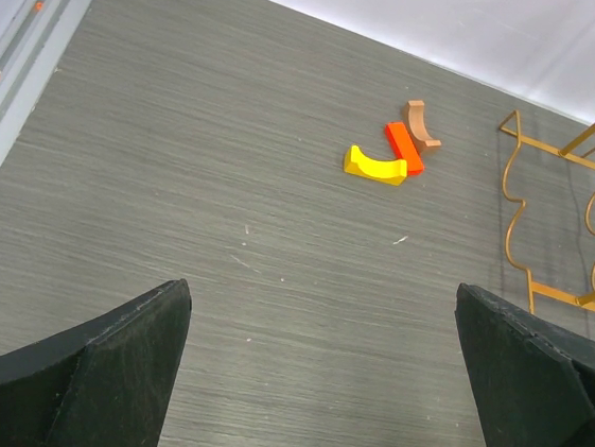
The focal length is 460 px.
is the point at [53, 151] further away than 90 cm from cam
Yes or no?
No
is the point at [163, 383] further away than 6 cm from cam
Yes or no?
Yes
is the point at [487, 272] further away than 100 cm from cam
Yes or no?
No
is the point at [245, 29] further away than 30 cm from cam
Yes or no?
Yes
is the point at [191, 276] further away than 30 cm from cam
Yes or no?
Yes
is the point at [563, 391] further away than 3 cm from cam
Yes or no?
Yes
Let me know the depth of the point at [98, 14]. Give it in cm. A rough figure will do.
The point at [98, 14] lies at roughly 57 cm from the camera.
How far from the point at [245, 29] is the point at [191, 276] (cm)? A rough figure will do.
The vector from the point at [191, 276] to the point at [245, 29] has a length of 36 cm.
